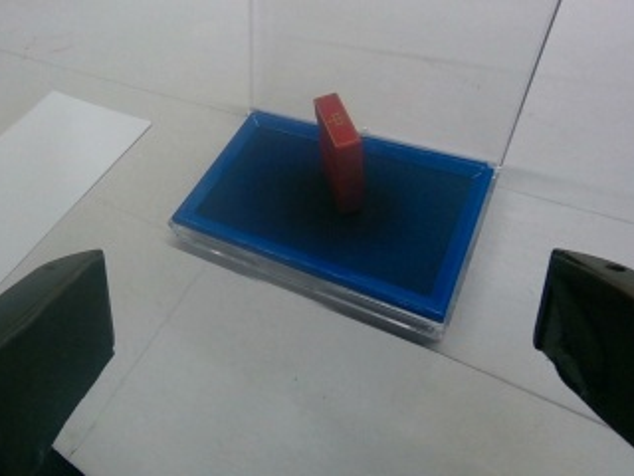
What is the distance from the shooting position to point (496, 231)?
205 millimetres

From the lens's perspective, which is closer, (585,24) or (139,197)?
(139,197)

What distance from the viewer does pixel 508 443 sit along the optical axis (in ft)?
0.51

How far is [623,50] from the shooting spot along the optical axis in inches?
10.38

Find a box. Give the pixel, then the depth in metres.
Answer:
(323, 242), 0.191 metres

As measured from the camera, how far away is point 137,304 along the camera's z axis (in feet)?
0.66

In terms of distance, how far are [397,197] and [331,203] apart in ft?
0.10

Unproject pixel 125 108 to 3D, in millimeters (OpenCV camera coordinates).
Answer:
(-133, -90, 287)

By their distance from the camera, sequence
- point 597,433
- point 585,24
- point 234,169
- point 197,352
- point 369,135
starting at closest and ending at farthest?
point 597,433 → point 197,352 → point 234,169 → point 369,135 → point 585,24

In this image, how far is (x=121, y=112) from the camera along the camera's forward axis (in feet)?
0.94

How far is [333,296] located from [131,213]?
0.413 feet

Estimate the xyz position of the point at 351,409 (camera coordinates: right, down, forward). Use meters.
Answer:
(0.013, 0.066, 0.166)

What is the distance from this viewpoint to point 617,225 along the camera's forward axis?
0.661ft

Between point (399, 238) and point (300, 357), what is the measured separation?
0.07 m

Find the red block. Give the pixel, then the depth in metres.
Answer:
[339,151], 0.168 metres

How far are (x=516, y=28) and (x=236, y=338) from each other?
191 millimetres

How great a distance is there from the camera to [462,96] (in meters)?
0.24

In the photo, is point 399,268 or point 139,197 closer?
point 399,268

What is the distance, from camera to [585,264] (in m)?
0.08
